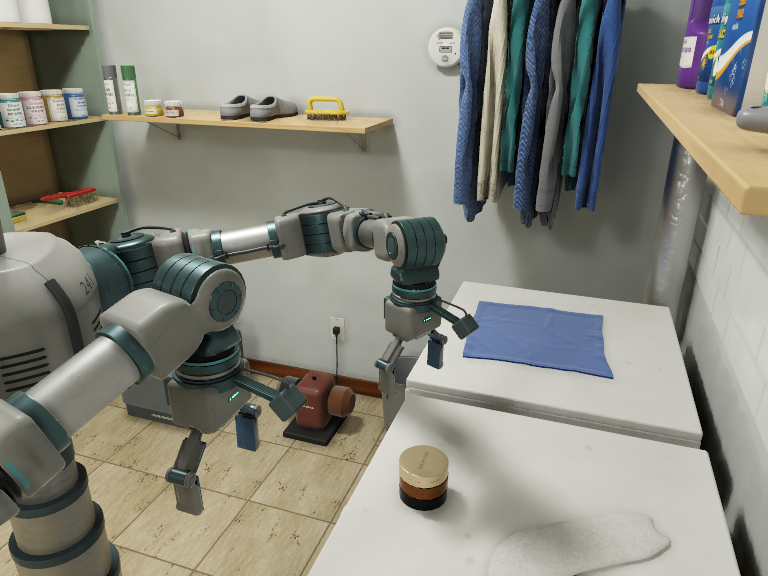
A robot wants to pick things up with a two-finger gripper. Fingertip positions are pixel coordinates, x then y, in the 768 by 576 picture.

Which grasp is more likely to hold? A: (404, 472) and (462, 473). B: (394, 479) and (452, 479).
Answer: B

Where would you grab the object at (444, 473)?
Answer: [[394, 474], [452, 478]]

